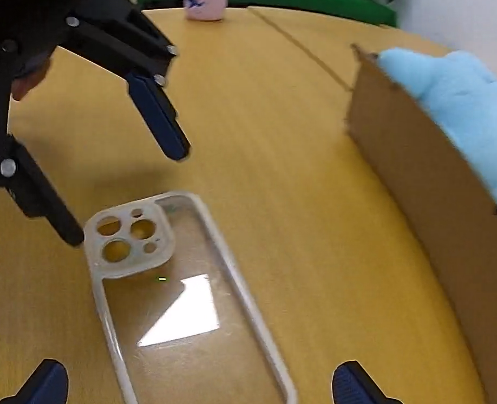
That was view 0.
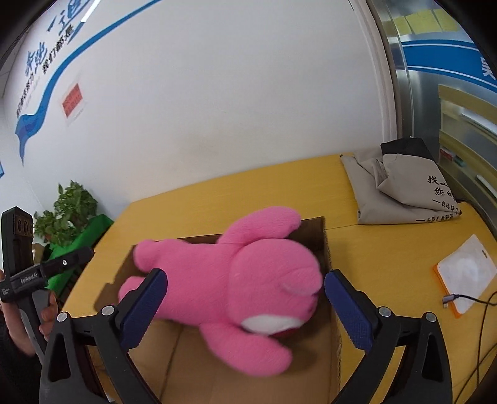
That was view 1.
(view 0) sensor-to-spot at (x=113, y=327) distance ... 155 mm
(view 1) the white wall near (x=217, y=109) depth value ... 626 mm
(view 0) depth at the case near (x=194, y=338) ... 160 mm
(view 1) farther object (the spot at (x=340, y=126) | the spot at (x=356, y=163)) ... the spot at (x=340, y=126)
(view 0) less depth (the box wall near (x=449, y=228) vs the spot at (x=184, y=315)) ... the spot at (x=184, y=315)
